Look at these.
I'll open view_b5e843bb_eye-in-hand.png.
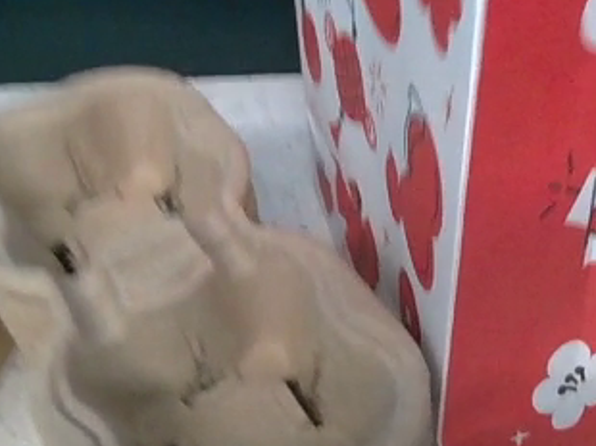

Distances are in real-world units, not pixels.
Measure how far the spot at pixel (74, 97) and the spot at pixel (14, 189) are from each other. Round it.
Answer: 2 in.
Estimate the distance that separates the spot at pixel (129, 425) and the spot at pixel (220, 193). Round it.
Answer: 3 in.
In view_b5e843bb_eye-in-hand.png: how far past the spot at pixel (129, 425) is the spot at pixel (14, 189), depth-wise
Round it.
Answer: 3 in.
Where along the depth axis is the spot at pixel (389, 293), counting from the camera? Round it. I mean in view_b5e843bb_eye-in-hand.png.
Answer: 11 in.
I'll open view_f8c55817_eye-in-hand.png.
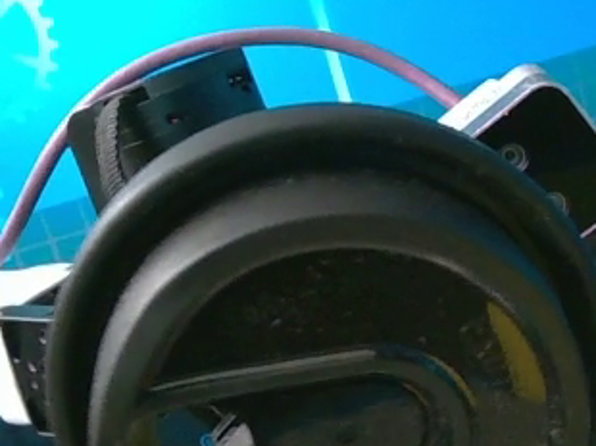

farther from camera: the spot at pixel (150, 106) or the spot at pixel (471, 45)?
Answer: The spot at pixel (471, 45).
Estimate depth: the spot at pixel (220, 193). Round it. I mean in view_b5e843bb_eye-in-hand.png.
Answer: 11 in.
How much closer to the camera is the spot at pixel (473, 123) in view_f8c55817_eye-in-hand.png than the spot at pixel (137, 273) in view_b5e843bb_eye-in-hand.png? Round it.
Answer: 2 in.
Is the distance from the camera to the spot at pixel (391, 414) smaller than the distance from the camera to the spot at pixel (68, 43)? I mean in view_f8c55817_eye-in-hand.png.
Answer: Yes.
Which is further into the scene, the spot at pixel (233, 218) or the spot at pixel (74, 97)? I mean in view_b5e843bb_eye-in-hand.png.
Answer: The spot at pixel (74, 97).
